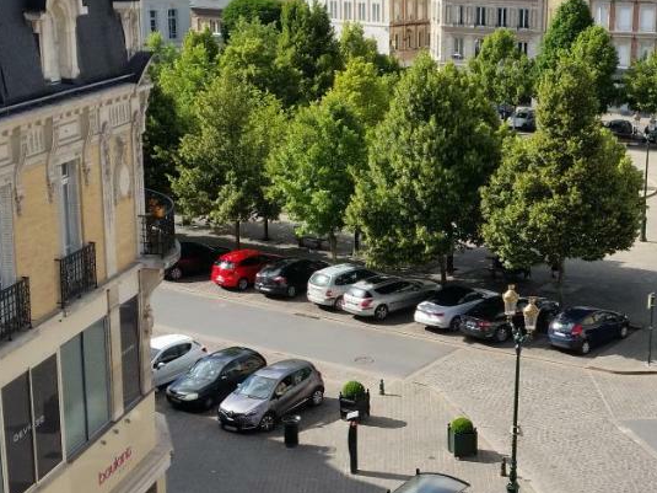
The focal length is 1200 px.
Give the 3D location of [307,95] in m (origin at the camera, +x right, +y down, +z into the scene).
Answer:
(-0.99, -7.55, 60.52)

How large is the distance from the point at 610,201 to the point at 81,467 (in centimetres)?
2072

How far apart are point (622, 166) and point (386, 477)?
15.4m

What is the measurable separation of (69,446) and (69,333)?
1.87 m

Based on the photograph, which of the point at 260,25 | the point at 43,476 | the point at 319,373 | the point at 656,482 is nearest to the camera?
the point at 43,476

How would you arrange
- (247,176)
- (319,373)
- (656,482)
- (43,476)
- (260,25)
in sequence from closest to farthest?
1. (43,476)
2. (656,482)
3. (319,373)
4. (247,176)
5. (260,25)

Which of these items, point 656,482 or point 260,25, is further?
point 260,25

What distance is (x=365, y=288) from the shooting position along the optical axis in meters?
38.1

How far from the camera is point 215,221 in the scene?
4423 cm

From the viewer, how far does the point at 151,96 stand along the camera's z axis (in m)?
46.5

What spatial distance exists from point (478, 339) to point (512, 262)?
293 cm

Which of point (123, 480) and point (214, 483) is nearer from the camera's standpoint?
point (123, 480)

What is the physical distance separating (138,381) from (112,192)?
378 cm

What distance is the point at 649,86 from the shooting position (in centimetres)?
6974

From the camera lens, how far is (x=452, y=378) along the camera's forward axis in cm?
3324

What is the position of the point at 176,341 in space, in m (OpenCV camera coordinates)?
(-4.11, 2.59, 33.86)

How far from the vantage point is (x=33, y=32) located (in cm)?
1867

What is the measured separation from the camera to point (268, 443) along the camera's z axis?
29414 mm

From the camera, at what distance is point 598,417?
30207 millimetres

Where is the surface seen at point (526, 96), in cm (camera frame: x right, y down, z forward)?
(1252, -954, 7513)

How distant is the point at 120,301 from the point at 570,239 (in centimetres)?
1826

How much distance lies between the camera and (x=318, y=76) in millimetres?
62644

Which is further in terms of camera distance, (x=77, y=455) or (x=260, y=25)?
(x=260, y=25)
